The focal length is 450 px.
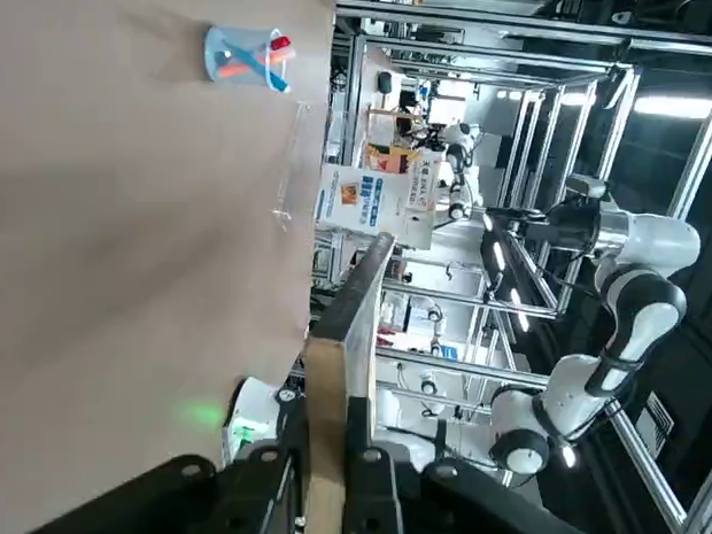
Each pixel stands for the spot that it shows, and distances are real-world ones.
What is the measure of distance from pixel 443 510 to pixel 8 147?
1.487ft

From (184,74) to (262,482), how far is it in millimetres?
658

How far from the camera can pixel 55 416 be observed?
1.584ft

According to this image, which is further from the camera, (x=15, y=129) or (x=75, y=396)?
(x=75, y=396)

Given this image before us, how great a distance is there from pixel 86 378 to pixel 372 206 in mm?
805

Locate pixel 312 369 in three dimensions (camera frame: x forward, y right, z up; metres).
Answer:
(0.124, -0.012, -0.029)

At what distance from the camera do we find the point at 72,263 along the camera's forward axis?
47.4 centimetres

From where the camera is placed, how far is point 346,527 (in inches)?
3.00

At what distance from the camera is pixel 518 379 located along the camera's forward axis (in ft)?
5.624

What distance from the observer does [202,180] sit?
72.9cm

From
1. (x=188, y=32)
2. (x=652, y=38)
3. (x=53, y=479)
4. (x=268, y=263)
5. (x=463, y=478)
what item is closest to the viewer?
(x=463, y=478)

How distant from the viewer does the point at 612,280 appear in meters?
0.751

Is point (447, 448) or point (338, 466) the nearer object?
point (338, 466)

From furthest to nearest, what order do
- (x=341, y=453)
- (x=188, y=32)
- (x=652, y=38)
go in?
1. (x=652, y=38)
2. (x=188, y=32)
3. (x=341, y=453)

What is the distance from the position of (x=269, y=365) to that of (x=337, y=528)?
1.221 metres

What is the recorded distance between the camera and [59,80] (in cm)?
42.1

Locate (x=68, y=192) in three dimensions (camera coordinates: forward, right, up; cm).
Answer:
(45.4, -29.4, 7.6)

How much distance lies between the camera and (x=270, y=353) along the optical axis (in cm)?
130.2

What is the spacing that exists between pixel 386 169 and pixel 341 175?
0.432ft

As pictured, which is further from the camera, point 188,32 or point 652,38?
point 652,38

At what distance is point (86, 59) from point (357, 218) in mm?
778

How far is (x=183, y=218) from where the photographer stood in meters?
0.690

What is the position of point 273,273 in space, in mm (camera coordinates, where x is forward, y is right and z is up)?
(1203, -221, -19)
